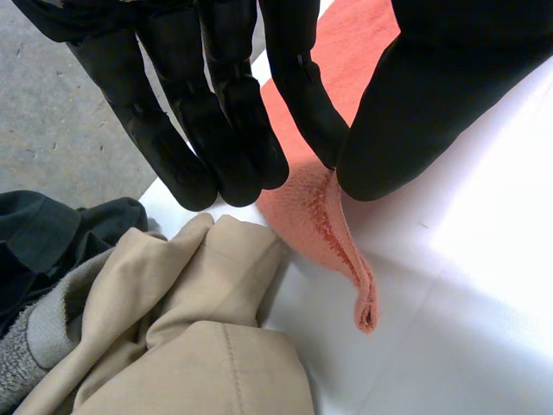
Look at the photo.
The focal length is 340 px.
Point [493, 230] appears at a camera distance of 0.163 m.
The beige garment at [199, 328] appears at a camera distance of 0.183 m.
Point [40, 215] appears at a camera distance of 0.267 m.
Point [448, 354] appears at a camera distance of 0.145 m.
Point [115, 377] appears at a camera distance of 0.169 m.
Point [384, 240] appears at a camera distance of 0.196 m.
